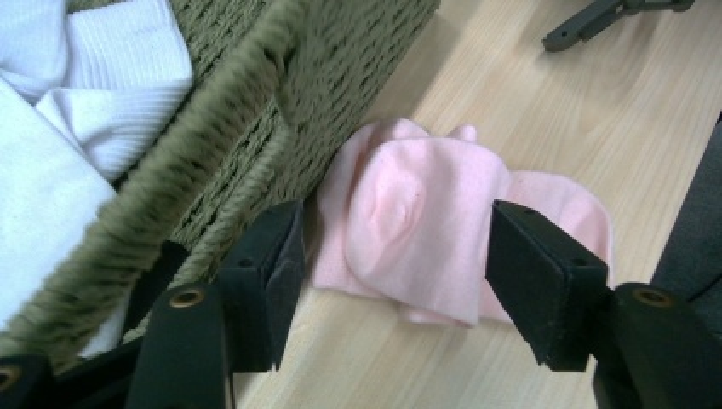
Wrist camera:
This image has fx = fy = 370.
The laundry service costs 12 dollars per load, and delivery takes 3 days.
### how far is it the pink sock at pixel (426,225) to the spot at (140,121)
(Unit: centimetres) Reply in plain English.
distance from the pink sock at pixel (426,225) to the spot at (140,121) is roughly 14.3 centimeters

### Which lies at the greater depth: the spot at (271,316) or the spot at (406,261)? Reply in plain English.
As for the spot at (271,316) and the spot at (406,261), the farther away is the spot at (406,261).

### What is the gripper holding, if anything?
Nothing; its jaws are open.

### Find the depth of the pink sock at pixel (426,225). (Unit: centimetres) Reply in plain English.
From the lens, the pink sock at pixel (426,225) is about 17.2 centimeters away.

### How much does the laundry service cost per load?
The laundry service costs 12 dollars per load.

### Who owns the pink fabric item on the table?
Can't tell from the photo.

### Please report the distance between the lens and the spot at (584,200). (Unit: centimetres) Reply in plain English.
The spot at (584,200) sits 19.8 centimeters from the camera.

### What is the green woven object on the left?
A basket.

